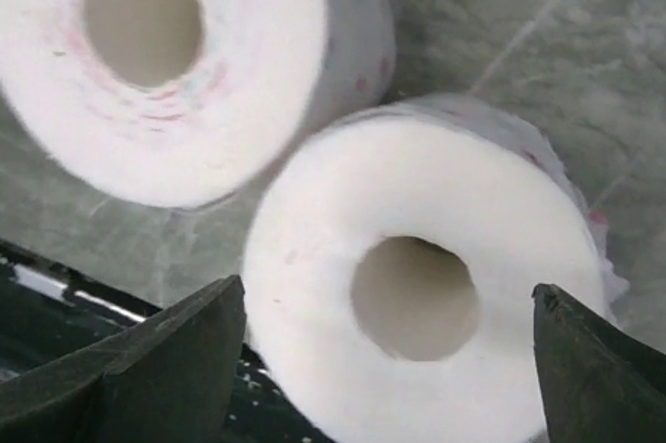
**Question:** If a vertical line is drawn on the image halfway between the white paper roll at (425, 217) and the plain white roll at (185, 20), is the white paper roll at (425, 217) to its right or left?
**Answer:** Right

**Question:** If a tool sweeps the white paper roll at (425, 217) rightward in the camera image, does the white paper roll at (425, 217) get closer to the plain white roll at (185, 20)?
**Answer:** No

